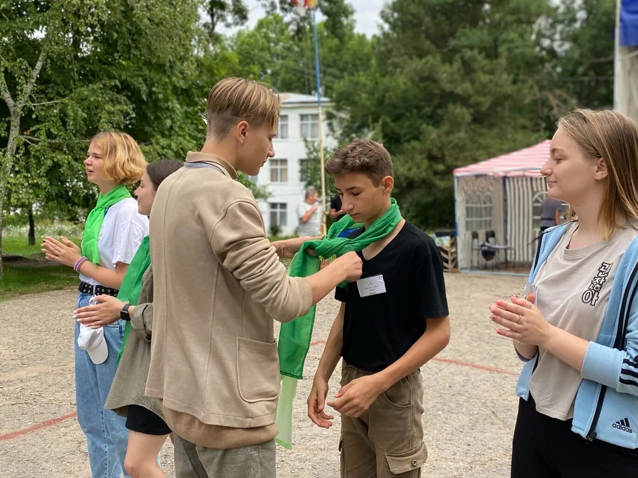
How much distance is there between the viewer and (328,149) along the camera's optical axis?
28.5m

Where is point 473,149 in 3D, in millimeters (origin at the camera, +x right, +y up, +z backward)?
(5724, 3336, -24856)

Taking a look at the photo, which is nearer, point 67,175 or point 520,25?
point 67,175

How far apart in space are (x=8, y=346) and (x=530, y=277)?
704 cm

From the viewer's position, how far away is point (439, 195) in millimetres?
24958

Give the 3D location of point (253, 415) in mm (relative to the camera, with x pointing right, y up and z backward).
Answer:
(-173, -465, -1774)

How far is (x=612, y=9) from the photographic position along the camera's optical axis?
91.4ft

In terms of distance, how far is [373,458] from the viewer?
2366 millimetres

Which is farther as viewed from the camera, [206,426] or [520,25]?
[520,25]

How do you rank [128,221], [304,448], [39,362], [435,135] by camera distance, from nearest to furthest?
[128,221] < [304,448] < [39,362] < [435,135]

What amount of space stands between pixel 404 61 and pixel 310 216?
1651 cm

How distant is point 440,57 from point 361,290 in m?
25.9

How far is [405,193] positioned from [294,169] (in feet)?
56.1

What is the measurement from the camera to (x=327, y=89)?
4937 centimetres

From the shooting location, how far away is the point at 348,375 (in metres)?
2.35

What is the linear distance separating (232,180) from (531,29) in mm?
30390

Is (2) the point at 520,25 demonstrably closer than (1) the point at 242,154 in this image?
No

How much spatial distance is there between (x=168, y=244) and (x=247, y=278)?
257mm

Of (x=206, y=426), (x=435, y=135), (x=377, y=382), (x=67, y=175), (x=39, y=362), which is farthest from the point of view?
(x=435, y=135)

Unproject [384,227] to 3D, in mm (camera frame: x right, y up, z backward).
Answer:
(218, 38, -2234)

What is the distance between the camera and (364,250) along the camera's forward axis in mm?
2311

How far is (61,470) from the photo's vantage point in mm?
4055

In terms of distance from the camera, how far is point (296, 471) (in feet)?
13.1
